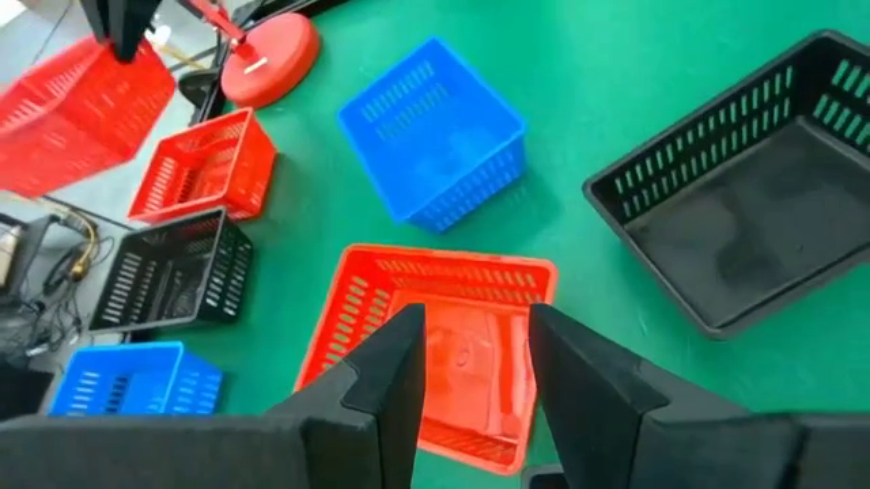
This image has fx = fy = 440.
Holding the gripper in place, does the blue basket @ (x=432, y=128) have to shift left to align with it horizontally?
No.

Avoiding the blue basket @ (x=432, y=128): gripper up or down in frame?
Down.

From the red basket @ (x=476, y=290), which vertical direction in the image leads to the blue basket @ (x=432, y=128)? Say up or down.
Up.

